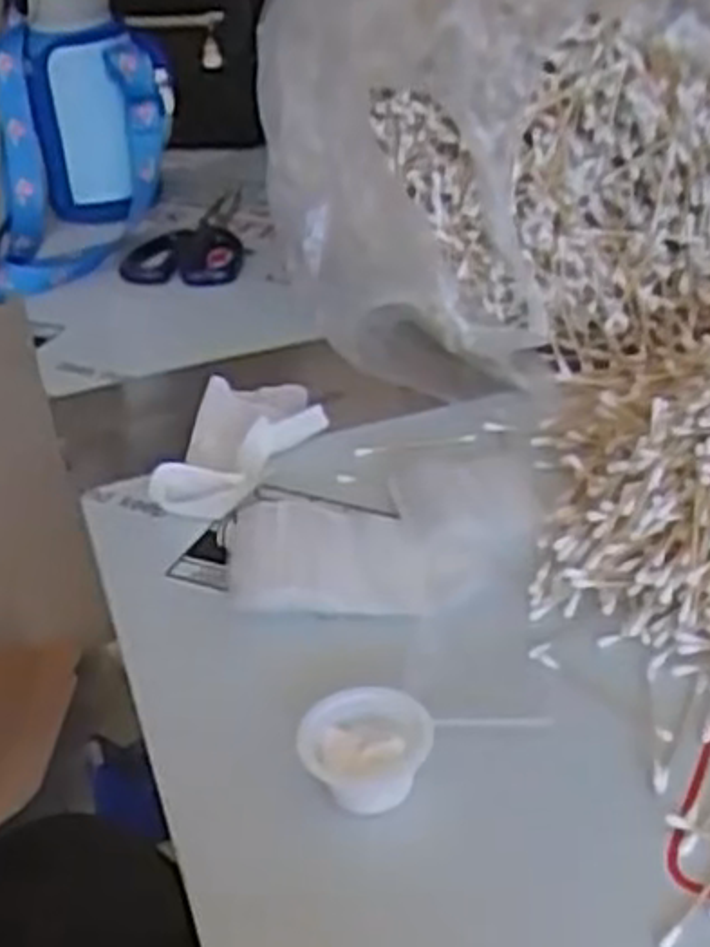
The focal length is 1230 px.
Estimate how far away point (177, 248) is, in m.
0.979
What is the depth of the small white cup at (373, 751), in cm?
51.2
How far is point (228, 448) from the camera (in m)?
0.706
